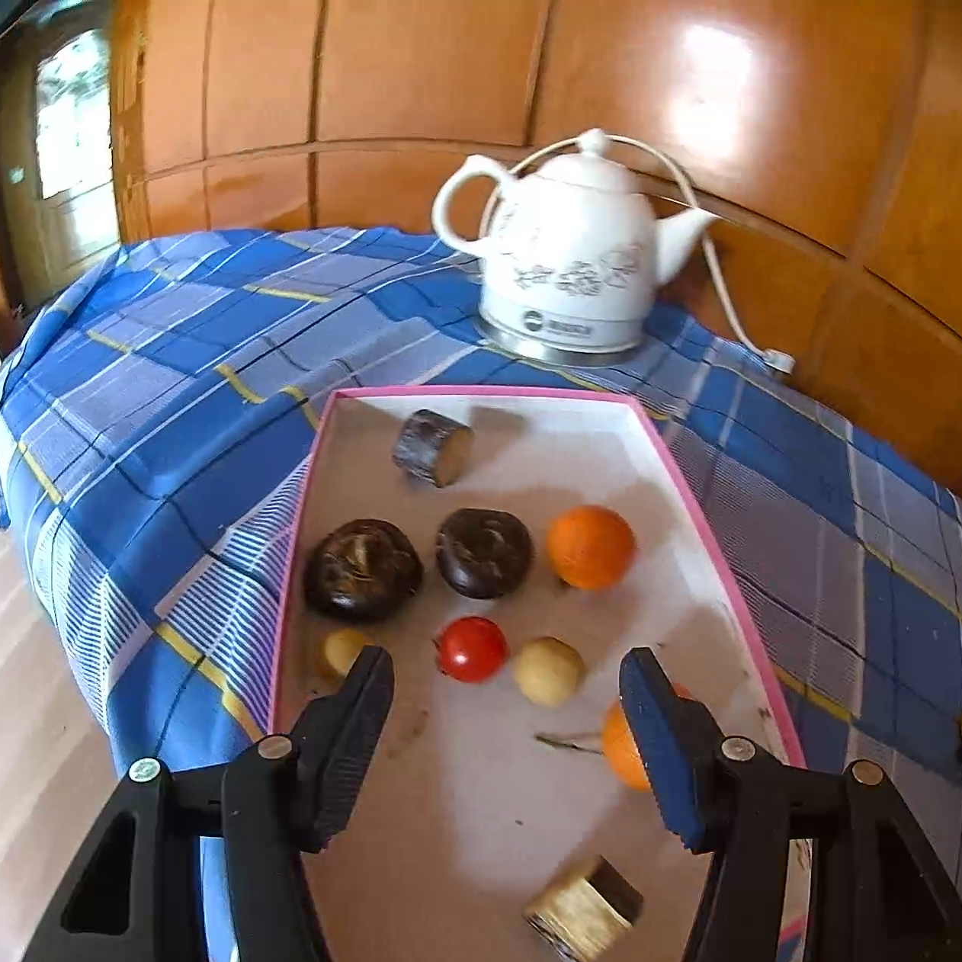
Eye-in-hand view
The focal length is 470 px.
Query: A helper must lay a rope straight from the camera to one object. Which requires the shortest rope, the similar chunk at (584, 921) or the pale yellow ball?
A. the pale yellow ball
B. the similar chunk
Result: B
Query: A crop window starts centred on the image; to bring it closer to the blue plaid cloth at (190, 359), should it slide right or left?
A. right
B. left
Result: B
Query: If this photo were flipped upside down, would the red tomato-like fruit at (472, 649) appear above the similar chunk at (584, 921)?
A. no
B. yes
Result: A
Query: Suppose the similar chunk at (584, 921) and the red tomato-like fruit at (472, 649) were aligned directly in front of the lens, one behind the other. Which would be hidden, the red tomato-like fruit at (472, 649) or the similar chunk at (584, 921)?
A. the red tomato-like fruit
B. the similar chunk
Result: A
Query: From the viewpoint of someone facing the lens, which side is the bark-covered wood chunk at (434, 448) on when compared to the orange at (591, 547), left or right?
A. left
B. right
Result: B
